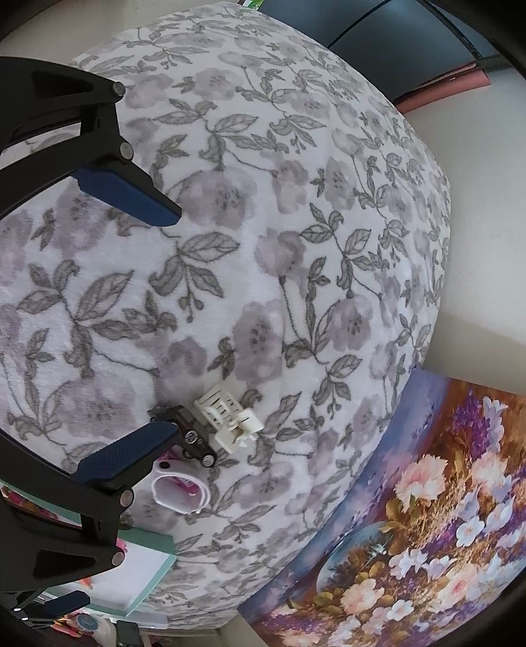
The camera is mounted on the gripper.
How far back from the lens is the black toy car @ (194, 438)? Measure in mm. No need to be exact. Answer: Somewhere near 178 millimetres.
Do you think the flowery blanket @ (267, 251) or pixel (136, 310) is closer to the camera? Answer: Pixel (136, 310).
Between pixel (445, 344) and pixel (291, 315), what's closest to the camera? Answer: Pixel (291, 315).
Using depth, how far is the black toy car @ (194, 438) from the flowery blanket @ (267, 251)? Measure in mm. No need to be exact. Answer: About 173 millimetres.
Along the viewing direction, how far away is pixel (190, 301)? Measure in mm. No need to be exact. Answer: Around 199 millimetres.
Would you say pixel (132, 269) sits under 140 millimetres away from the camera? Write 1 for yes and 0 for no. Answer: 0
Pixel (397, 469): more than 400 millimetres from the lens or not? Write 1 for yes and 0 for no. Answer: 0
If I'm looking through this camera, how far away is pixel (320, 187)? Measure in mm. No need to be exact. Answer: 240 millimetres.
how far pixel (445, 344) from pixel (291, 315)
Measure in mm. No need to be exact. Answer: Just about 337 millimetres.
